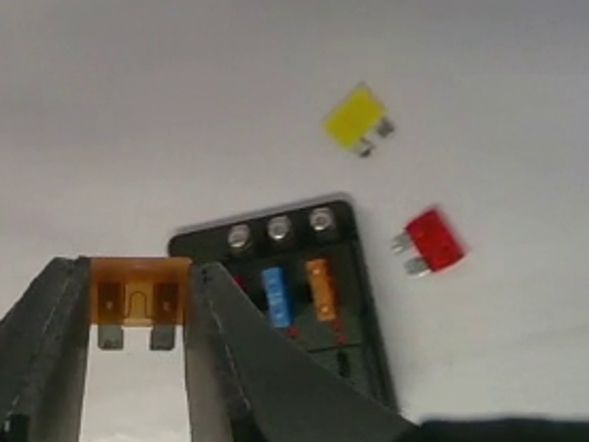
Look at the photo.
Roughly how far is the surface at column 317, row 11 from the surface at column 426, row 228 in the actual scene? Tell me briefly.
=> Looks like 8.4 cm.
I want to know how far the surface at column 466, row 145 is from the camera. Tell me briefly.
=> The camera is 28.6 cm from the surface at column 466, row 145.
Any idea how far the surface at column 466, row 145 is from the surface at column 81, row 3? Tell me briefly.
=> Roughly 15.7 cm in a straight line.
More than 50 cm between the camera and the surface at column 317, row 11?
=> No
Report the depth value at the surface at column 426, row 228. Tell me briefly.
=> 28.9 cm, roughly.
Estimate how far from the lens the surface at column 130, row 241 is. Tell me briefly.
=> The camera is 31.8 cm from the surface at column 130, row 241.
